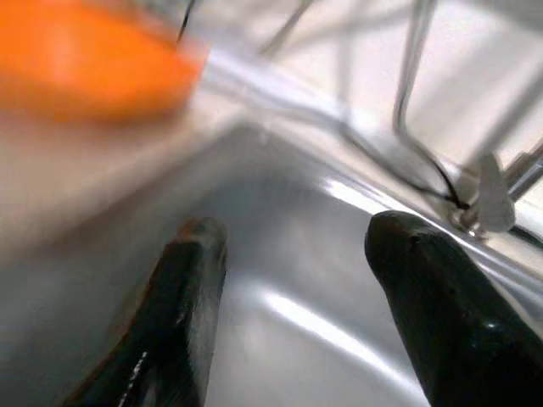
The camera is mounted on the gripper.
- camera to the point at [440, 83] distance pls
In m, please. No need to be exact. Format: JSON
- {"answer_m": 0.36}
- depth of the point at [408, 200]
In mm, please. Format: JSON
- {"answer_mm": 356}
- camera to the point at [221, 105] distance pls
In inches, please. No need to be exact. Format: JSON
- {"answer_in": 14}
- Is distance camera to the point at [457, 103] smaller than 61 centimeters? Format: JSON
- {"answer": true}
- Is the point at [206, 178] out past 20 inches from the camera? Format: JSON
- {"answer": false}
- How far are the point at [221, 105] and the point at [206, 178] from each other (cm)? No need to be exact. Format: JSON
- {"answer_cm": 13}
